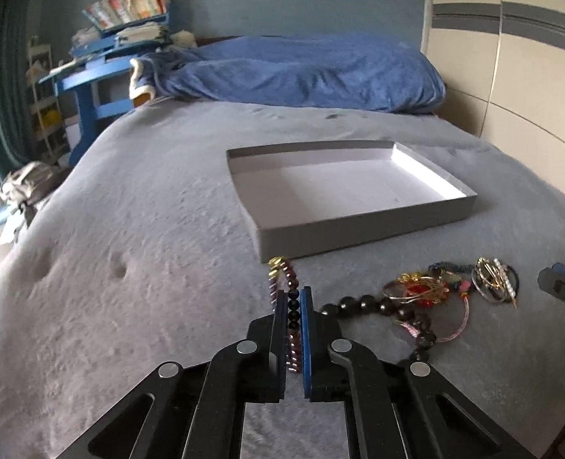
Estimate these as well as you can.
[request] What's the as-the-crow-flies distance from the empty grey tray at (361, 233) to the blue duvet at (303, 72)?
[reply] That's roughly 94.3 centimetres.
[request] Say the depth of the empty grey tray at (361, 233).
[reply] About 22.0 centimetres.
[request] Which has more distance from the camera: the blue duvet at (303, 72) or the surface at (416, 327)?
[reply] The blue duvet at (303, 72).
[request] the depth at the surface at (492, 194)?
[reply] The surface at (492, 194) sits about 35.4 centimetres away.
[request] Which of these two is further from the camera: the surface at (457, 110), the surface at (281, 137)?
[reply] It's the surface at (457, 110).
